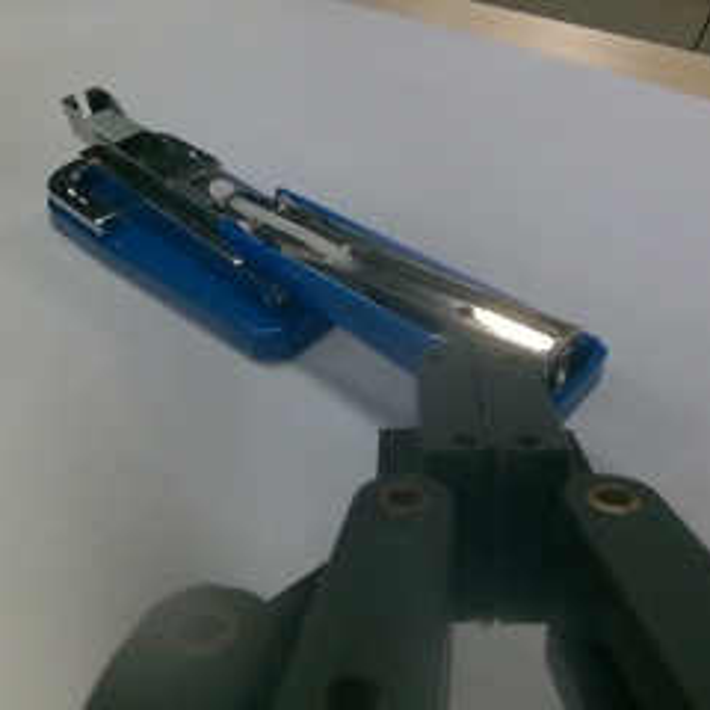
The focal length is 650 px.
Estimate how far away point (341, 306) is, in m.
0.168
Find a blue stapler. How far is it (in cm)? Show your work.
Pixel: (252, 258)
Edge pixels: (271, 359), (342, 216)
Span in the image = sqrt((342 - 271)^2 + (359 - 216)^2) = 160 px
True span ≈ 4.6 cm
Depth = focal length * true span / span in the image = 650 * 4.6 / 160 = 18.7 cm
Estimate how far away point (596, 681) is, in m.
0.061
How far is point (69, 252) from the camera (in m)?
0.233
